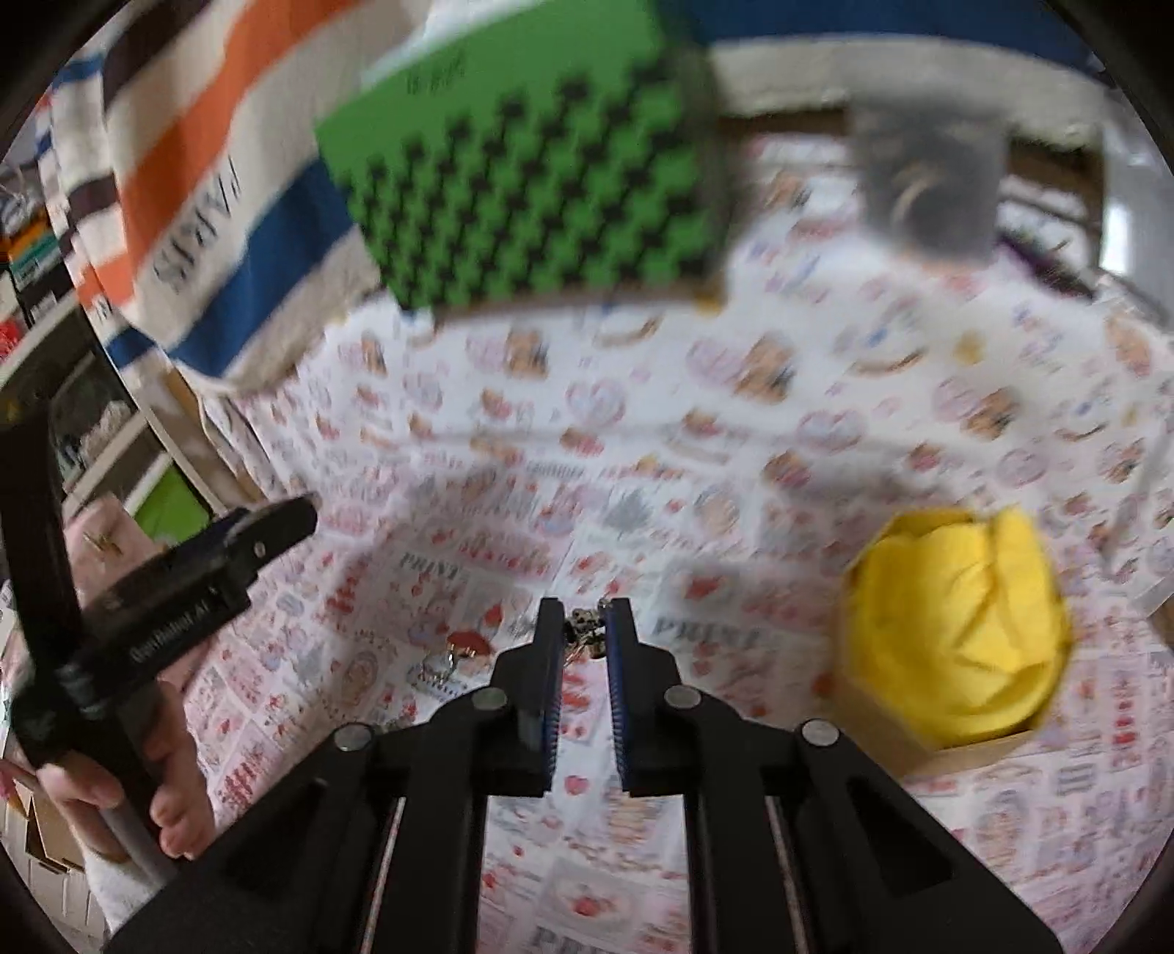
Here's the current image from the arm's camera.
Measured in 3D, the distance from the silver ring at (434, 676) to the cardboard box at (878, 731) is 21.9 cm.
